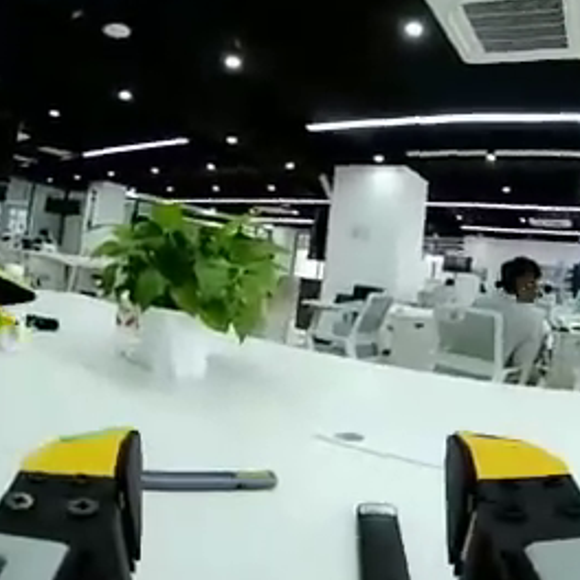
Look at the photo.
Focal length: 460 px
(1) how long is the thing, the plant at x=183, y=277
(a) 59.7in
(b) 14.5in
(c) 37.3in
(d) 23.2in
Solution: (b)
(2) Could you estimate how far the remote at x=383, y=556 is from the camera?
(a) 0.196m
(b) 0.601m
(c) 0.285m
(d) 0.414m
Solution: (c)
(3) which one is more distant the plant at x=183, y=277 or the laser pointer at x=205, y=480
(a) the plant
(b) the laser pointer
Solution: (a)
